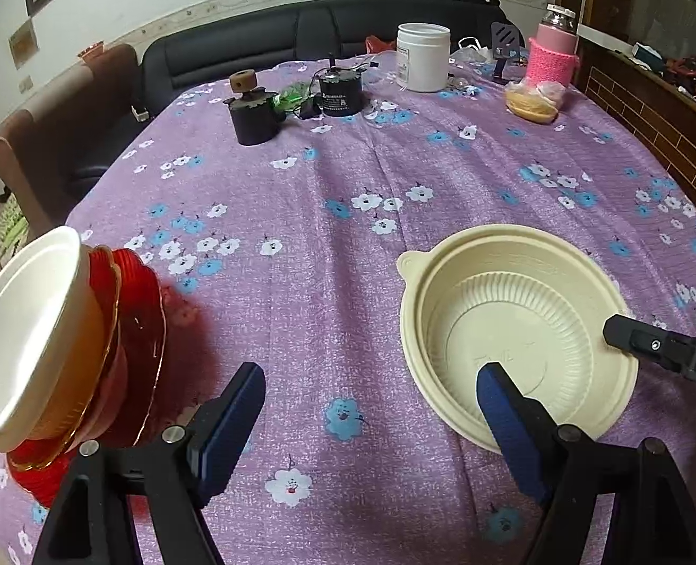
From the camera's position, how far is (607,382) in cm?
13.6

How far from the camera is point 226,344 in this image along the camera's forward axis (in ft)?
0.685

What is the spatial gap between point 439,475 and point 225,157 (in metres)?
0.384

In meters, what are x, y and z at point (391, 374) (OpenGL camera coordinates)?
(0.025, -0.055, -0.187)

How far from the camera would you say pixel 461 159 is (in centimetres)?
30.1

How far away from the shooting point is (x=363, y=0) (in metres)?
1.033

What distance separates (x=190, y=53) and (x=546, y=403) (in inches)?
66.19

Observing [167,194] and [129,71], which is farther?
[129,71]

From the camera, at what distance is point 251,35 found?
1074mm

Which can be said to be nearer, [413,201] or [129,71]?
[413,201]

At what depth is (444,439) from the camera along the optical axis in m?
0.160

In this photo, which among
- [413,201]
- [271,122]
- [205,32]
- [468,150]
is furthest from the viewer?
[205,32]

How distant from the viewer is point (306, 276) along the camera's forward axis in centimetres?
23.7

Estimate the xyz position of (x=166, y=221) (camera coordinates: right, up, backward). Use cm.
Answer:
(-18.9, 6.2, -29.7)

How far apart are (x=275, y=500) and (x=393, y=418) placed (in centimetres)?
8.2

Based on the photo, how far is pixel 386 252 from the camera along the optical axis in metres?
0.245

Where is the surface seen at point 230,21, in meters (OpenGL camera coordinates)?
(-0.565, 1.180, -1.061)

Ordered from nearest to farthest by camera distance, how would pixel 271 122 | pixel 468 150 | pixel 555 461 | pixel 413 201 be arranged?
pixel 555 461, pixel 413 201, pixel 468 150, pixel 271 122

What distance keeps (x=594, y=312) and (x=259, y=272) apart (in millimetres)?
238

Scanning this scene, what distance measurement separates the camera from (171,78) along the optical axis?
114.5cm

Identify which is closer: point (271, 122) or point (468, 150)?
point (468, 150)

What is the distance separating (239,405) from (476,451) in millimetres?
133

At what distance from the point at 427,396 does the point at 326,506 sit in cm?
8.3
